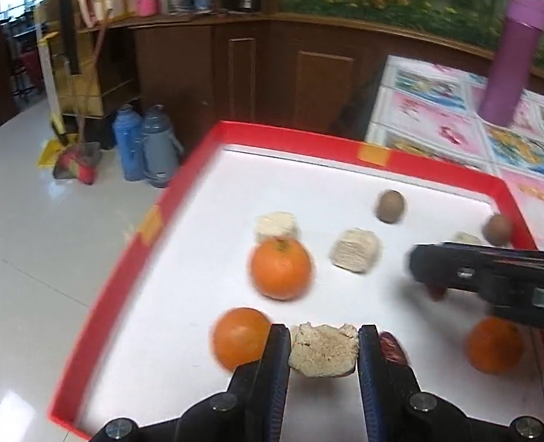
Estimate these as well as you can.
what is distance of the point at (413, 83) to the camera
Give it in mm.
It's roughly 538 mm from the lens.
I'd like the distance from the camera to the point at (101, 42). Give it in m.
I'd estimate 1.451 m.
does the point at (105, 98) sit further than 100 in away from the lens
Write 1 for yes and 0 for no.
0
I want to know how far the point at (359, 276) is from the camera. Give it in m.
Around 0.211 m.
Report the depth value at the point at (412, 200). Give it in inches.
The point at (412, 200) sits about 10.9 in away.
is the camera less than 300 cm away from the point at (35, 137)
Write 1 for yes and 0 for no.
1
